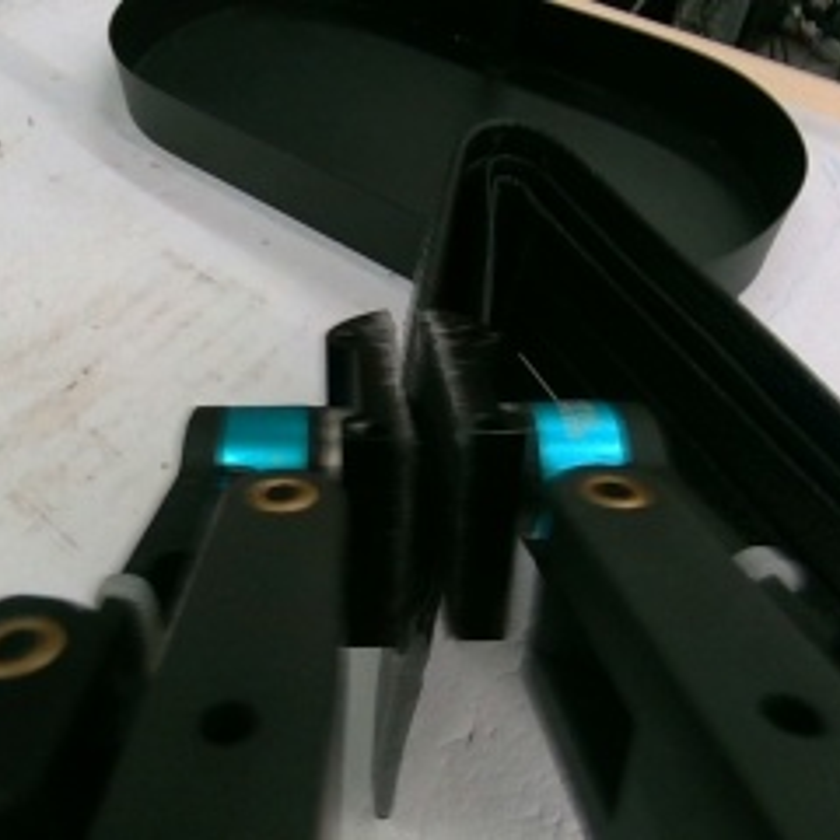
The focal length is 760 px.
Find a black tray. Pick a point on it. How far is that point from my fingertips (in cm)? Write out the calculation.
Where the fingertips would meet: at (402, 463), depth ≈ 11.2 cm
Black tray: at (320, 96), depth ≈ 34.1 cm
Forward = object depth - fingertip depth = 34.1 - 11.2 = 22.9 cm
Right of the fingertips ≈ -1.9 cm
Down from the fingertips ≈ -15.2 cm
Total distance = √(forward² + right² + down²) = √(22.9² + (-1.9)² + (-15.2)²) = 27.6 cm
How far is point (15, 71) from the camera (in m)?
0.365
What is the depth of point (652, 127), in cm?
31.8
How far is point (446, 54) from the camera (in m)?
0.358
